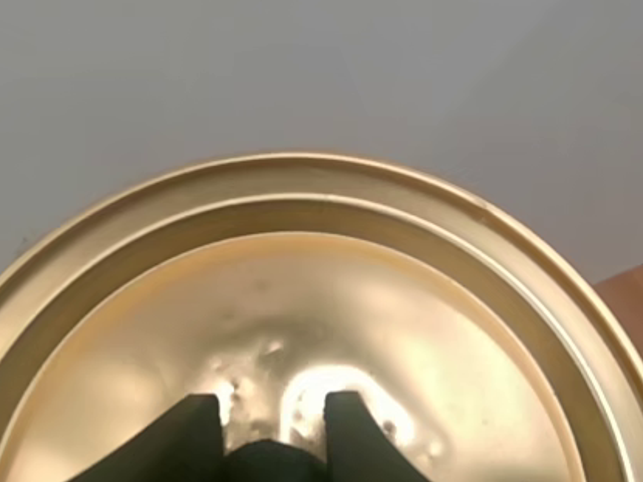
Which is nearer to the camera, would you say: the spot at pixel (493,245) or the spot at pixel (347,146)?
The spot at pixel (493,245).

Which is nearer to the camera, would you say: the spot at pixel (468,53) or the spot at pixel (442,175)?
The spot at pixel (468,53).

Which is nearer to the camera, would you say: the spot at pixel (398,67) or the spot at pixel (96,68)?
The spot at pixel (96,68).

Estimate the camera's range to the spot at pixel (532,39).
38.2 centimetres.

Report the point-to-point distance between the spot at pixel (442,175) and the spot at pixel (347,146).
8.5 centimetres.

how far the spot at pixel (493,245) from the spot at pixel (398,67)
22.8 centimetres.

